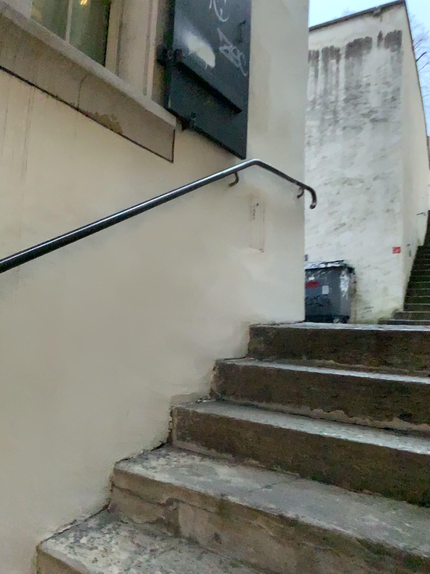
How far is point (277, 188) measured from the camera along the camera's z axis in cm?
282

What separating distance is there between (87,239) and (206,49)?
110cm

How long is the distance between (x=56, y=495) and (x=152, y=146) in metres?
1.34

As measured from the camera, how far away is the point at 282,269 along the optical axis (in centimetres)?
291

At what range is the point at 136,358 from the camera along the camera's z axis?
6.03 feet

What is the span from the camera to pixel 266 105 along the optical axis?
2.81 meters

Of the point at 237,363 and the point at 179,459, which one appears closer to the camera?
the point at 179,459

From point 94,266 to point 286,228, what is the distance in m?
1.59

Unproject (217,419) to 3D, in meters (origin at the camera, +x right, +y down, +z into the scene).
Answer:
(0.01, 0.53, 1.82)

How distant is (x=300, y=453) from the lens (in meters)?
1.58

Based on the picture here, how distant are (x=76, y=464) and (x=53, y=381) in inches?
11.6

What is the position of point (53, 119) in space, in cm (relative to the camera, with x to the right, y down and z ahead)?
(-52, -52, 155)

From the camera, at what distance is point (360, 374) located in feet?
5.91

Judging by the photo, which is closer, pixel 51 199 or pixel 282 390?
pixel 51 199

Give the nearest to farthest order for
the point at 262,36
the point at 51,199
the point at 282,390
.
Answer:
1. the point at 51,199
2. the point at 282,390
3. the point at 262,36

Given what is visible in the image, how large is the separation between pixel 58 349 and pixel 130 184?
0.71m

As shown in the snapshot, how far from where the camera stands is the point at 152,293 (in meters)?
1.93

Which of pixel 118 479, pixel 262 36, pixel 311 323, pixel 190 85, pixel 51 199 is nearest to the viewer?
pixel 51 199

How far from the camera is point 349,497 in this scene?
4.49 ft

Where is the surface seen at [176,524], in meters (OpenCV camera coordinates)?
(-0.12, 0.75, 1.48)

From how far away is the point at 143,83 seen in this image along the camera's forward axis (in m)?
1.97

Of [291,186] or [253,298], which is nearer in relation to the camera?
[253,298]

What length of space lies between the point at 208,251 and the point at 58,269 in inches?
34.7
